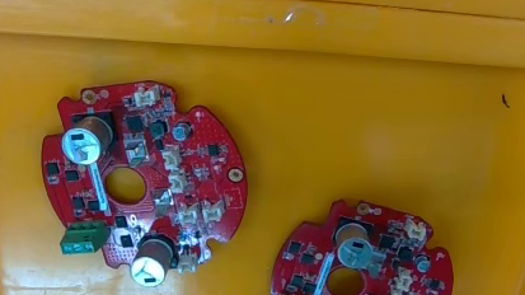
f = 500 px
### Edge to edge, how wide is the green terminal block located at x=83, y=237? (Unit: inches)
Measured across, the green terminal block located at x=83, y=237 comes to 0.8 in.

### Judging from the image, how far is the round red circuit board located at x=403, y=290 from the green terminal block located at x=83, y=237? (Unit: inches)
The distance from the round red circuit board located at x=403, y=290 to the green terminal block located at x=83, y=237 is 6.1 in.

### Depth to the green terminal block located at x=83, y=237, please. (Unit: inches)
From the viewpoint of this photo, the green terminal block located at x=83, y=237 is 8.7 in away.

